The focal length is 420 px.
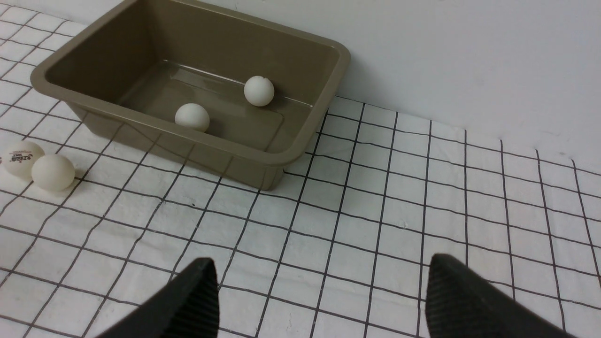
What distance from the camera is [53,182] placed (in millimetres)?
453

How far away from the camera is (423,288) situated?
435mm

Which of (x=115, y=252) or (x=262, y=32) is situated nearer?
(x=115, y=252)

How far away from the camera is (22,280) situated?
1.302 feet

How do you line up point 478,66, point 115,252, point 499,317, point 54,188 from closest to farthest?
point 499,317
point 115,252
point 54,188
point 478,66

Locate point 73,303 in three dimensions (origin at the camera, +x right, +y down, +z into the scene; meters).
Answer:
(-0.214, 0.115, 0.389)

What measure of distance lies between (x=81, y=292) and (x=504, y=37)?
521mm

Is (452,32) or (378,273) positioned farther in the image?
(452,32)

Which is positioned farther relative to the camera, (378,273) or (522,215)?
(522,215)

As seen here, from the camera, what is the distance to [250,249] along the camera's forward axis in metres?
0.443

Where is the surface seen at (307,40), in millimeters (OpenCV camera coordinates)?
(-2, -174, 543)

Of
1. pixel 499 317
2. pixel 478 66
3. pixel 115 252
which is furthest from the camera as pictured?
pixel 478 66

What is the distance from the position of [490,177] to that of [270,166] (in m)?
0.303

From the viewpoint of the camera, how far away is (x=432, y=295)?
11.3 cm

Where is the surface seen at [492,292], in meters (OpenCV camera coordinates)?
(0.040, 0.025, 0.093)

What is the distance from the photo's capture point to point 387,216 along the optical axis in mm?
489

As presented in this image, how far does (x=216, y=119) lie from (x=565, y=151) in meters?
0.472

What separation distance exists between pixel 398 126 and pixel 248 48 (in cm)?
23.2

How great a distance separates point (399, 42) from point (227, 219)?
0.306 m

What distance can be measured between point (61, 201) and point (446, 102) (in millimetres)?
483

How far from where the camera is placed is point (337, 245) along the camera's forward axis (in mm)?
457

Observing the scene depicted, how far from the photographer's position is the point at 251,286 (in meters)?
0.417

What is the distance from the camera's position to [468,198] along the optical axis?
0.520 meters
